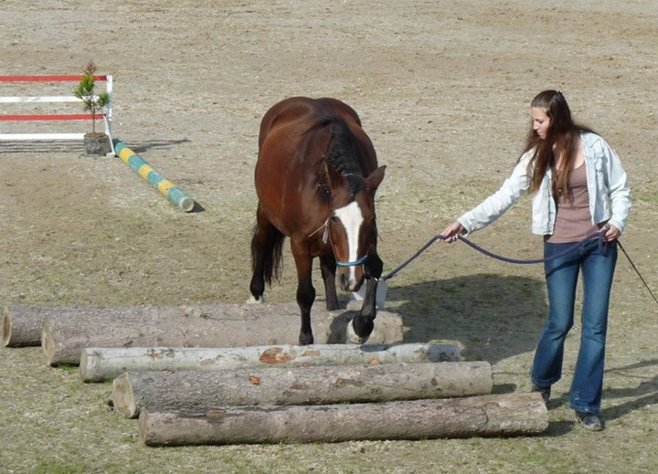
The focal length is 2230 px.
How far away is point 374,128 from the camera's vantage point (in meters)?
33.0

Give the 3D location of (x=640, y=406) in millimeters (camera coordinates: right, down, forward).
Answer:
(2065, 1128, 14781)

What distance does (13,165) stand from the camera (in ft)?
92.3

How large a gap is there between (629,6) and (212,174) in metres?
26.2

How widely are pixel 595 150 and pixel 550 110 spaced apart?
1.20 ft

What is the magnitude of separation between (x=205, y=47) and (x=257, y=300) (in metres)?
25.9

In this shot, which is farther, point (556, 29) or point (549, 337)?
point (556, 29)

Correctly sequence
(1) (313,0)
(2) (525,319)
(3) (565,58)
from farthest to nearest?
(1) (313,0) → (3) (565,58) → (2) (525,319)

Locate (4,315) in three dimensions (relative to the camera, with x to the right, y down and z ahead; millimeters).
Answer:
(-2425, 587, 16625)

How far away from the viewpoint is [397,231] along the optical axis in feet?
78.2

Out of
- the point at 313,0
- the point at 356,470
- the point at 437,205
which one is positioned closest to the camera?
the point at 356,470

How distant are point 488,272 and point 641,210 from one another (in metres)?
4.70

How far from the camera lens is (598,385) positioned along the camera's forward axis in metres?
13.8

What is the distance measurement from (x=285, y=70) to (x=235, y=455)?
28616 millimetres

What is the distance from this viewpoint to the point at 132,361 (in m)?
14.4

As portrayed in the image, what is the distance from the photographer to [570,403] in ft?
46.4

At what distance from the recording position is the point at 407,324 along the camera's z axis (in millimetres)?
18297

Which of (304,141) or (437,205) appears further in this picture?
(437,205)

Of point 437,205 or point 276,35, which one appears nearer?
point 437,205

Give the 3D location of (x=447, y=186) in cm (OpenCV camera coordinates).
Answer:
(144, -61, 2717)

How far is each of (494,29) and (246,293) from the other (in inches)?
1140

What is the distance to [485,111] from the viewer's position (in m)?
35.4

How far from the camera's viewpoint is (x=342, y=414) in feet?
42.5
